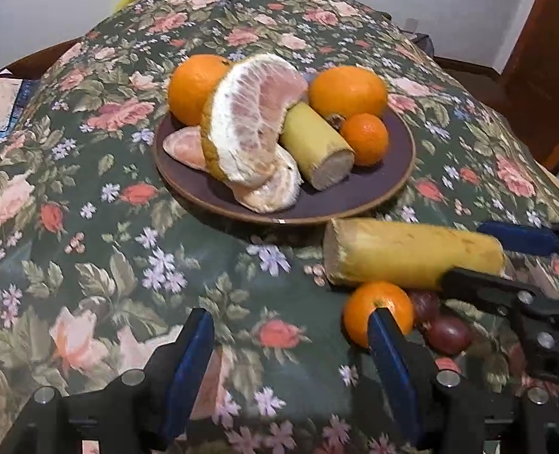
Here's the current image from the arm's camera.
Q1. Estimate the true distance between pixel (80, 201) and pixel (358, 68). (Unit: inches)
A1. 8.9

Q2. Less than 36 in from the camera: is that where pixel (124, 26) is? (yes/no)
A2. Yes

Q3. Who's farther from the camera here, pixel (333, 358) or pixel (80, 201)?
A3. pixel (80, 201)

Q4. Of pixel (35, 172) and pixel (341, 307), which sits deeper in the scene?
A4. pixel (35, 172)

